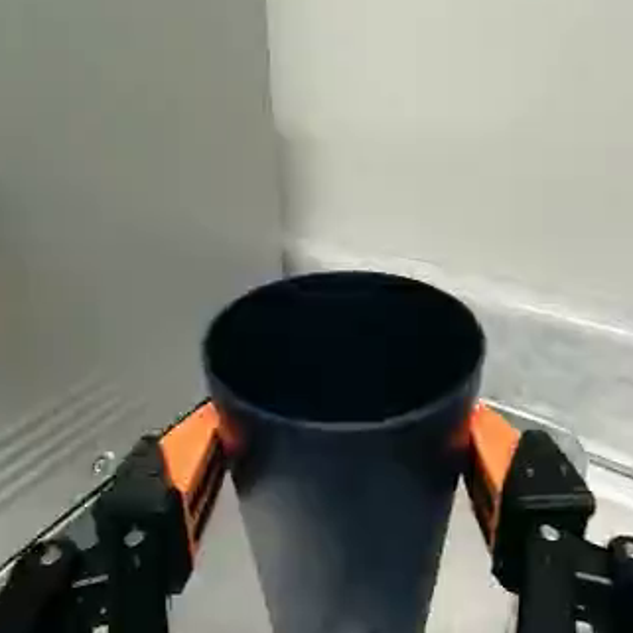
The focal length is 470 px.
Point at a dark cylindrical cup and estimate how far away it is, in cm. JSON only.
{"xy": [342, 371], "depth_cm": 18.5}
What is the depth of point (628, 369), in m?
0.307
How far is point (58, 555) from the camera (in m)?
0.117
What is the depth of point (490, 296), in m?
0.340
